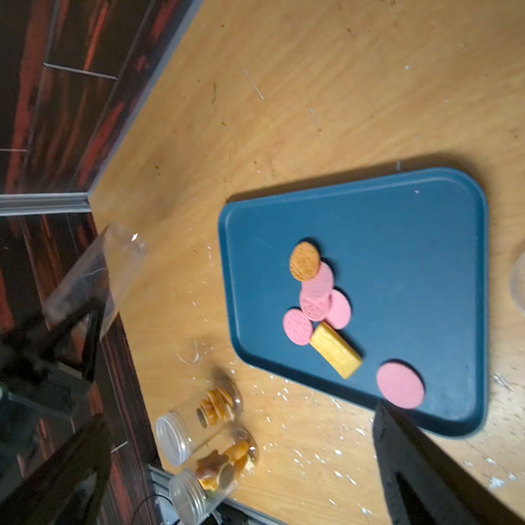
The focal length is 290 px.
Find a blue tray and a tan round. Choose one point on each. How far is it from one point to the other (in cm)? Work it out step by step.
Blue tray: at (399, 230), depth ≈ 26.7 cm
Tan round: at (306, 254), depth ≈ 33.3 cm
Offset across the image ≈ 7.2 cm
Depth offset = 33.3 - 26.7 = 6.6 cm
Distance = √(offset across the image² + depth offset²) = √(7.2² + 6.6²) = 9.8 cm
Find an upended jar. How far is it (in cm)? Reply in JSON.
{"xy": [192, 423], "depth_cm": 42.4}
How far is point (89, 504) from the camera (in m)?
0.085
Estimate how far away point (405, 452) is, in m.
0.081
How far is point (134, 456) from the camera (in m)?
0.795
